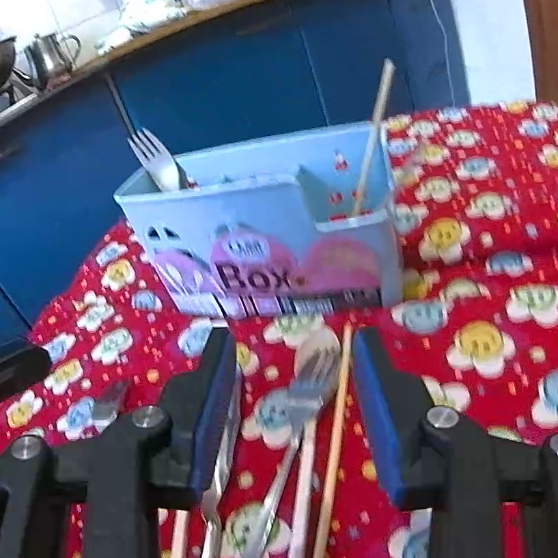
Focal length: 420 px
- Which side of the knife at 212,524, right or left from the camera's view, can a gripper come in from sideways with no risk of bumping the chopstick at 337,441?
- Left.
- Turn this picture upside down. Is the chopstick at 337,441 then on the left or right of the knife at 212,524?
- Left.
